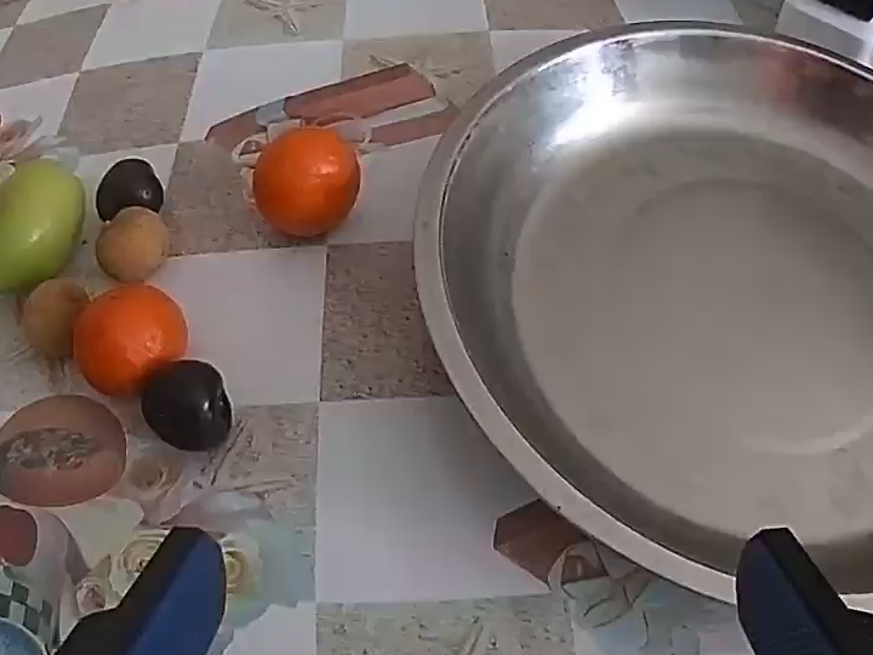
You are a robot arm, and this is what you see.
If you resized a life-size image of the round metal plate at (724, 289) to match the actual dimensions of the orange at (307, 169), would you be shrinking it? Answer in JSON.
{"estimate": "yes"}
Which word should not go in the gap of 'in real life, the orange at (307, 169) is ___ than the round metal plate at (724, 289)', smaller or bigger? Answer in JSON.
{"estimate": "bigger"}
